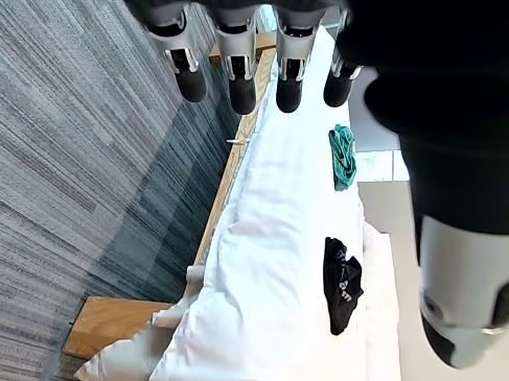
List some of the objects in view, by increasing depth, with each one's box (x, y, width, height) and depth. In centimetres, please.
wooden bed frame: [63, 33, 213, 326], 73.2 cm
black cloth: [323, 237, 41, 98], 74.8 cm
green cloth: [328, 124, 28, 67], 95.1 cm

